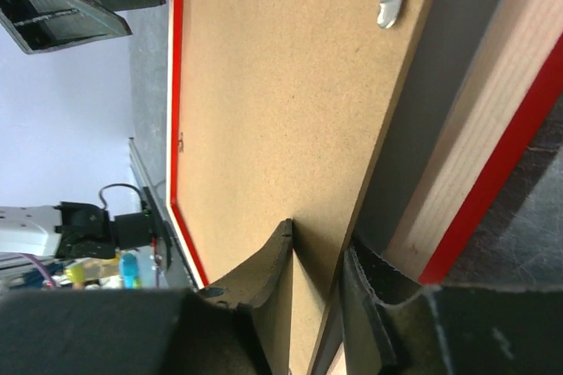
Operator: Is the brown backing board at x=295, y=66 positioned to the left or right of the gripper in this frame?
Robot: left
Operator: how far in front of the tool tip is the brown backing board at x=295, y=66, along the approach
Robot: ~6.1 cm
